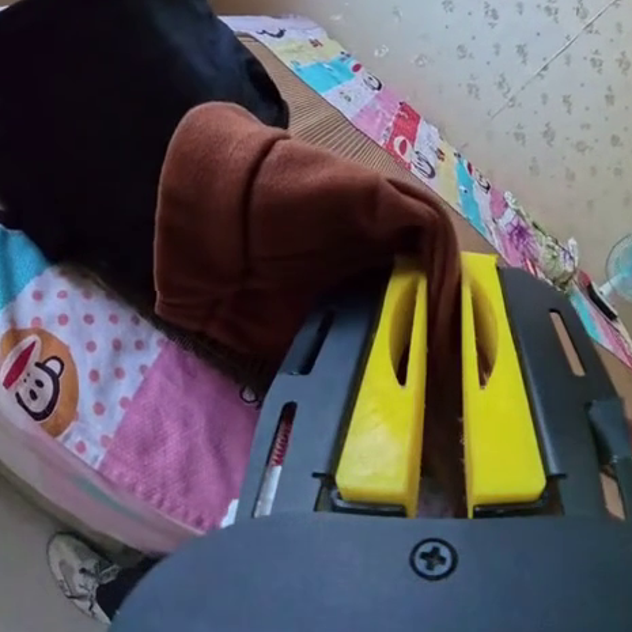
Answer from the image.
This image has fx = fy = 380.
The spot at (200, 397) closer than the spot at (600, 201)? Yes.
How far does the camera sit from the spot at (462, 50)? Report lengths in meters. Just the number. 1.45
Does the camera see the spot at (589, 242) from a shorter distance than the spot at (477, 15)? No.
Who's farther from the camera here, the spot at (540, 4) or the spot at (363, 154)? spot at (540, 4)
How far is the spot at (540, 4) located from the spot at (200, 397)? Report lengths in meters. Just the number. 2.05
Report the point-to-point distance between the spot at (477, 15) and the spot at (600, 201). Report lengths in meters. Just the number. 1.23
